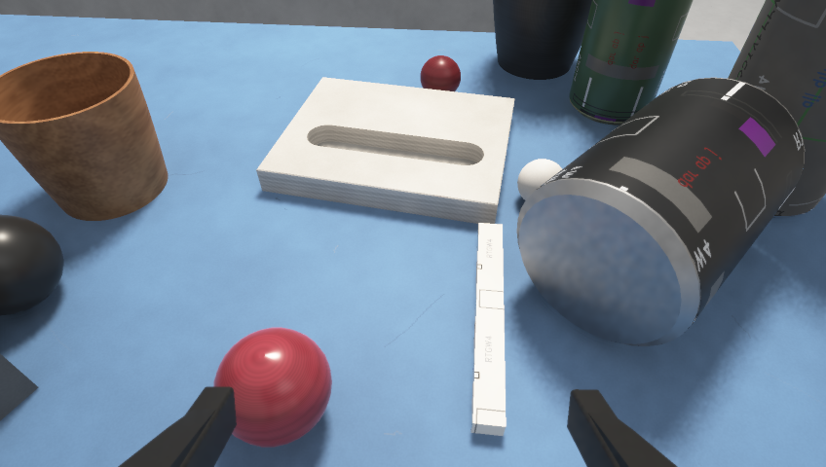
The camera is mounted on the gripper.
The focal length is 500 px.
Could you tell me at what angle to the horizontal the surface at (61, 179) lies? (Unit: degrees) 85 deg
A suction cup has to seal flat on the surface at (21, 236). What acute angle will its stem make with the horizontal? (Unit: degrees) 41 deg
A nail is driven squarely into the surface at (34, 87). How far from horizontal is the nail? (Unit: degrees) 4 deg
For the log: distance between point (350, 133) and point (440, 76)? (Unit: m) 0.076 meters
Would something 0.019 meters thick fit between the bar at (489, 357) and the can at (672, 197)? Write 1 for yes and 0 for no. 0
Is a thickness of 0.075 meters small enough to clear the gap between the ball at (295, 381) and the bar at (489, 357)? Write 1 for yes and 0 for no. 0
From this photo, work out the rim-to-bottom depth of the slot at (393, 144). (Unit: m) 0.012 meters
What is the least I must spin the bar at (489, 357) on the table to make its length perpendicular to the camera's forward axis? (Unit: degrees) 84 deg
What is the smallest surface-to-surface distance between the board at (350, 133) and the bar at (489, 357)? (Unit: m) 0.007 meters
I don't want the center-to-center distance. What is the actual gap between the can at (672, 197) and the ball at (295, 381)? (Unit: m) 0.091 meters
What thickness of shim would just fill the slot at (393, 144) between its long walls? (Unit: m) 0.022 meters
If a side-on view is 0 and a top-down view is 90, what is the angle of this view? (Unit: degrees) 46 deg
